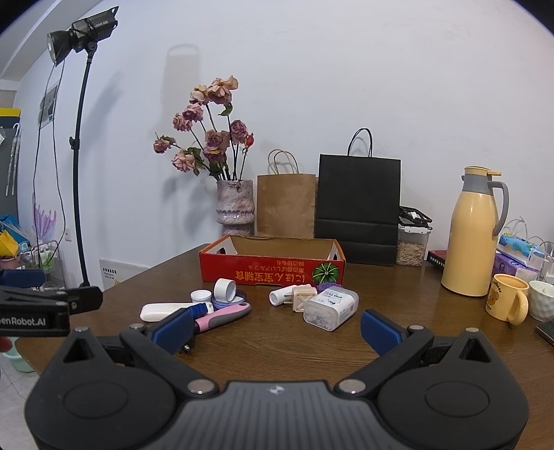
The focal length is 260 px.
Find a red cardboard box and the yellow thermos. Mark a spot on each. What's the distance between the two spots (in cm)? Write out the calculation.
Red cardboard box: at (272, 272), depth ~ 57.1 cm
Yellow thermos: at (473, 239), depth ~ 48.1 cm
Difference in the image plane ~ 48.0 cm
Depth difference = 57.1 - 48.1 = 9.0 cm
Total distance = sqrt(difference in the image plane**2 + depth difference**2) = sqrt(48.0**2 + 9.0**2) = 48.8 cm
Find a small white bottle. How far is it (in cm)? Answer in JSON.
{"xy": [279, 297], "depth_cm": 48.1}
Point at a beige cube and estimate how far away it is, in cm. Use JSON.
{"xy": [304, 297], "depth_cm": 45.9}
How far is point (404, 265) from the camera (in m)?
0.748
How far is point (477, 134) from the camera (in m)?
0.667
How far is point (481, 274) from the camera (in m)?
0.482
